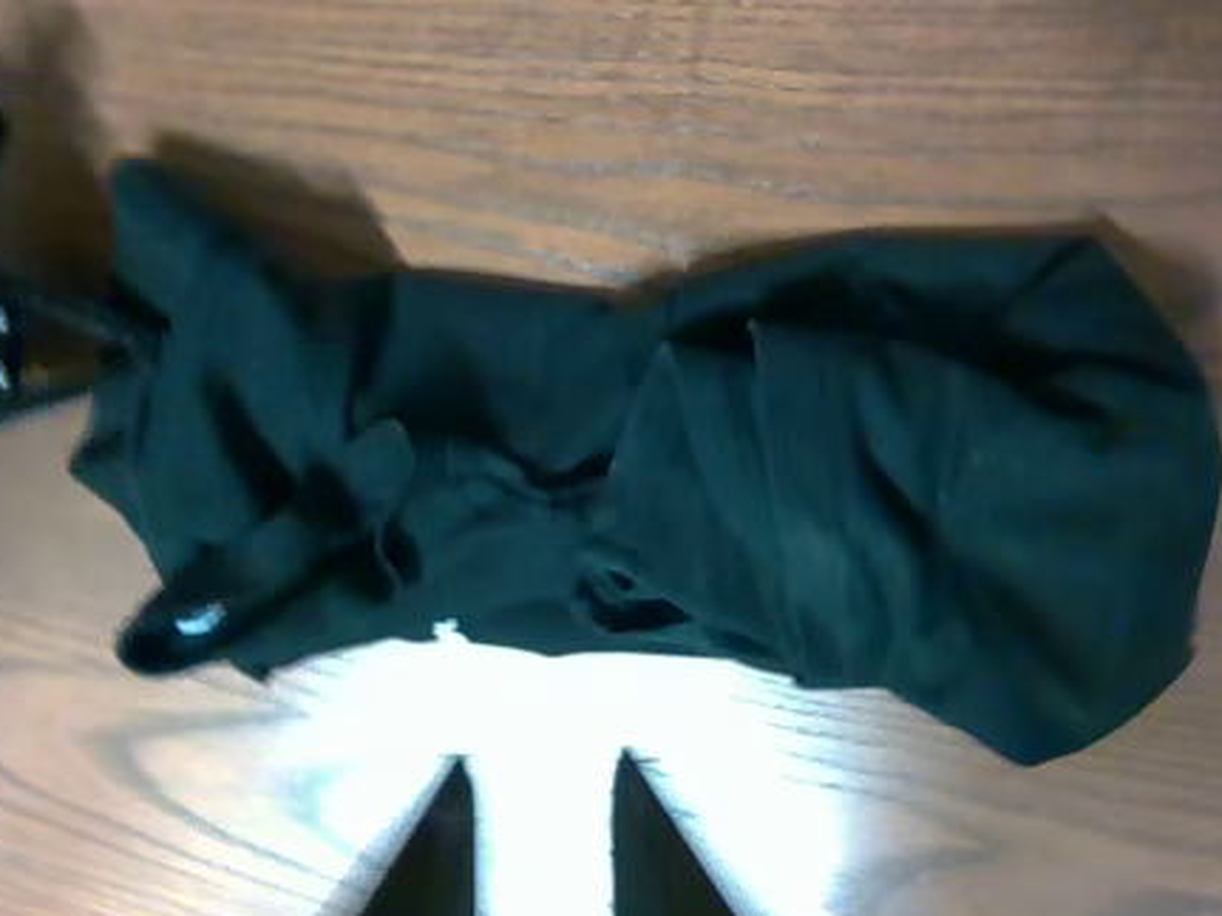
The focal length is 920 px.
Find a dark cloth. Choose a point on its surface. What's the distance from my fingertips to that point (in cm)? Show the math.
Where the fingertips would meet: pixel (536, 822), depth ≈ 9.5 cm
Dark cloth: pixel (840, 469), depth ≈ 29.9 cm
Forward = object depth − fingertip depth = 29.9 − 9.5 = 20.4 cm
Right of the fingertips ≈ 9.8 cm
Down from the fingertips ≈ -4.0 cm
Total distance = √(forward² + right² + down²) = √(20.4² + 9.8² + (-4.0)²) = 23.0 cm
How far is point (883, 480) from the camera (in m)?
0.30
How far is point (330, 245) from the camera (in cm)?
36.3
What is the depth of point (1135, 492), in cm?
28.5
